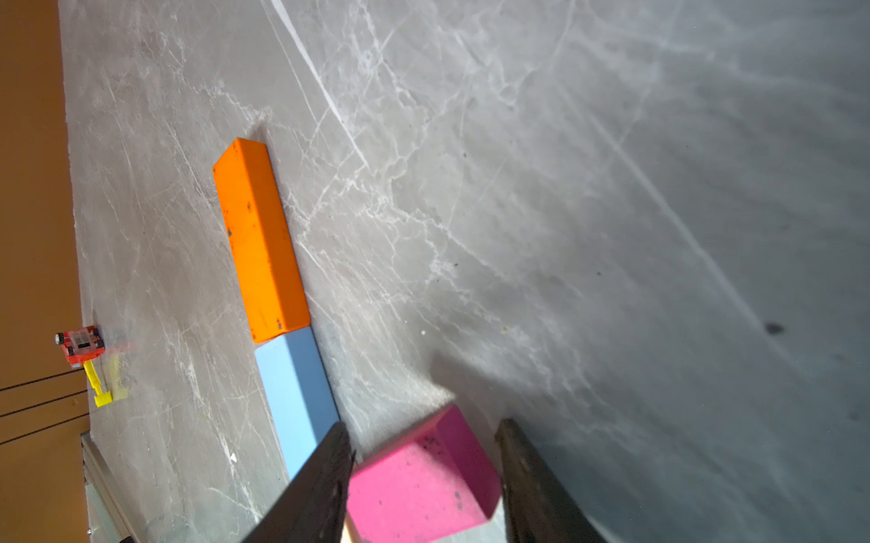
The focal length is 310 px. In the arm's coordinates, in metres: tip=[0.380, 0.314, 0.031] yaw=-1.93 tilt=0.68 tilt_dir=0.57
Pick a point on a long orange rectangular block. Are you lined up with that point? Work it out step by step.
Long orange rectangular block: pixel (270, 281)
Spot straight below the gripper: (430, 436)
Error right in the image ≈ -0.085 m
Error up in the image ≈ 0.040 m
Image right, in the arm's axes = (cos(yaw), sin(yaw)) = (cos(-1.93), sin(-1.93)) = (-0.352, -0.936)
Image up, in the arm's axes = (-sin(yaw), cos(yaw)) = (0.936, -0.352)
Move = error right * image right + error up * image up = -0.085 * (-0.352, -0.936) + 0.040 * (0.936, -0.352) = (0.067, 0.065) m
Target = tip + move = (0.380, 0.314) + (0.067, 0.065) = (0.447, 0.379) m
Length of the move = sqrt(0.067^2 + 0.065^2) = 0.093 m
Lined up (within 0.02 m)? 0.093 >= 0.02, so no
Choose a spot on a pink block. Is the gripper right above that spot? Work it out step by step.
Pink block: pixel (424, 491)
Spot straight below the gripper: (430, 436)
Error right in the image ≈ -0.002 m
Error up in the image ≈ -0.018 m
Image right, in the arm's axes = (cos(yaw), sin(yaw)) = (cos(-1.93), sin(-1.93)) = (-0.352, -0.936)
Image up, in the arm's axes = (-sin(yaw), cos(yaw)) = (0.936, -0.352)
Move = error right * image right + error up * image up = -0.002 * (-0.352, -0.936) + (-0.018) * (0.936, -0.352) = (-0.016, 0.008) m
Target = tip + move = (0.380, 0.314) + (-0.016, 0.008) = (0.364, 0.322) m
Length of the move = sqrt((-0.016)^2 + 0.008^2) = 0.018 m
Lined up (within 0.02 m)? 0.018 < 0.02, so yes
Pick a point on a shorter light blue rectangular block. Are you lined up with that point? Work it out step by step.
Shorter light blue rectangular block: pixel (300, 400)
Spot straight below the gripper: (430, 436)
Error right in the image ≈ -0.066 m
Error up in the image ≈ -0.008 m (measured parallel to the ground, though from here the point appears above the landing spot)
Image right, in the arm's axes = (cos(yaw), sin(yaw)) = (cos(-1.93), sin(-1.93)) = (-0.352, -0.936)
Image up, in the arm's axes = (-sin(yaw), cos(yaw)) = (0.936, -0.352)
Move = error right * image right + error up * image up = -0.066 * (-0.352, -0.936) + (-0.008) * (0.936, -0.352) = (0.016, 0.065) m
Target = tip + move = (0.380, 0.314) + (0.016, 0.065) = (0.396, 0.379) m
Length of the move = sqrt(0.016^2 + 0.065^2) = 0.067 m
Lined up (within 0.02 m)? 0.067 >= 0.02, so no
